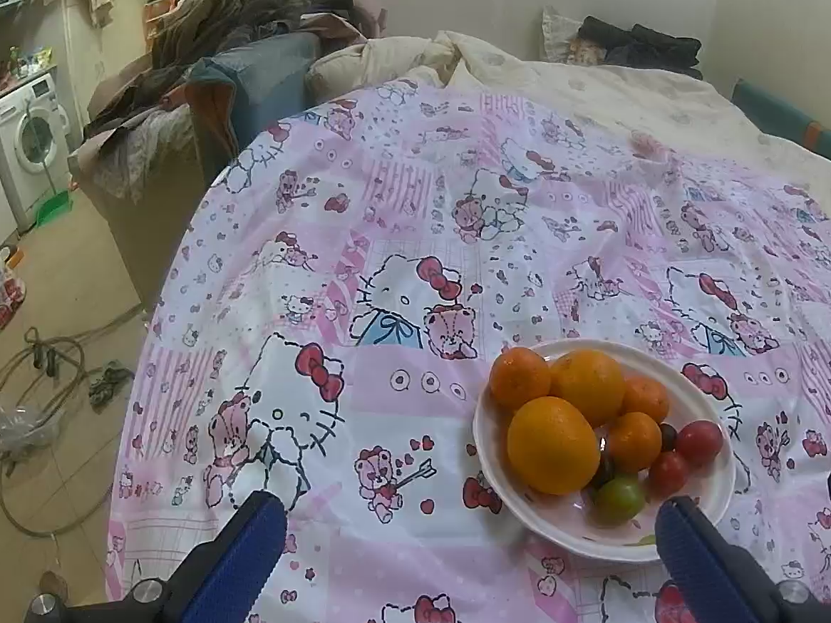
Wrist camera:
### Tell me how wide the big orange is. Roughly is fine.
58 millimeters

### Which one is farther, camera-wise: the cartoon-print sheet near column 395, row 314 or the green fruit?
The cartoon-print sheet

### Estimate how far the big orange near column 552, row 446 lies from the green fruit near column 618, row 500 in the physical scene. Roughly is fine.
61 millimeters

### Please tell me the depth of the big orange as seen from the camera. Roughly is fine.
255 millimeters

